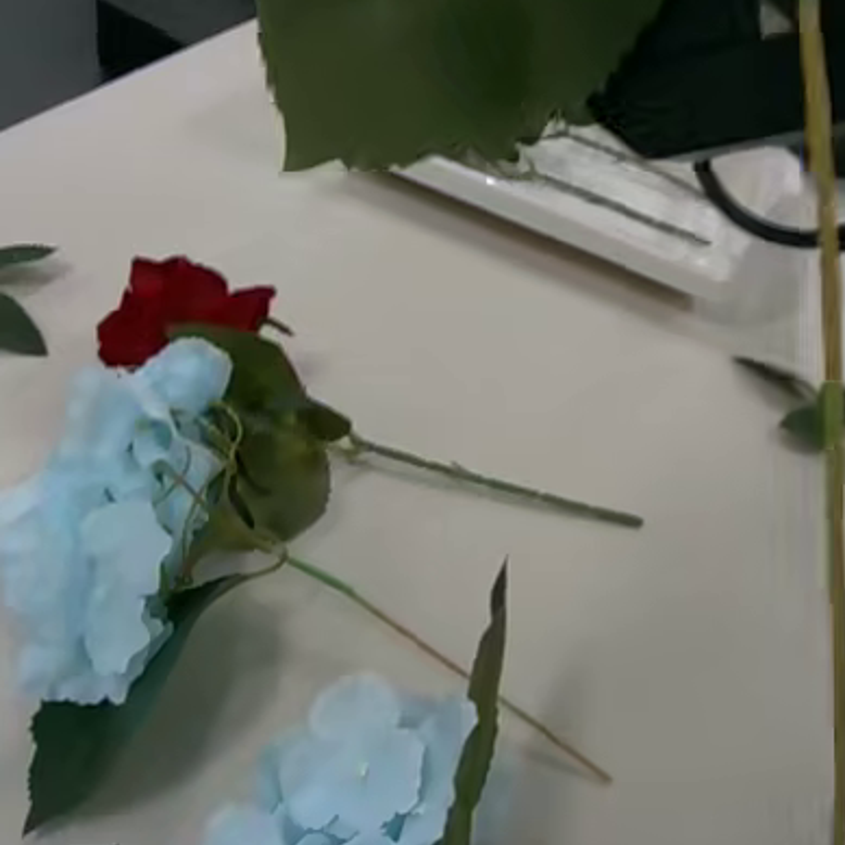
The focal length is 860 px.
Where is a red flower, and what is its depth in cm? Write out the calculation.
Pixel: (183, 300)
Edge pixels: (111, 311), (270, 311)
Span in pixels = 270 - 111 = 159 px
Real span ~ 8.1 cm
Distance from the camera = focal length * real span / span in pixels = 860 * 8.1 / 159 = 43.8 cm
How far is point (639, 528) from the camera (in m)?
0.501
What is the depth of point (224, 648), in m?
0.375
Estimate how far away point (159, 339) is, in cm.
41.8
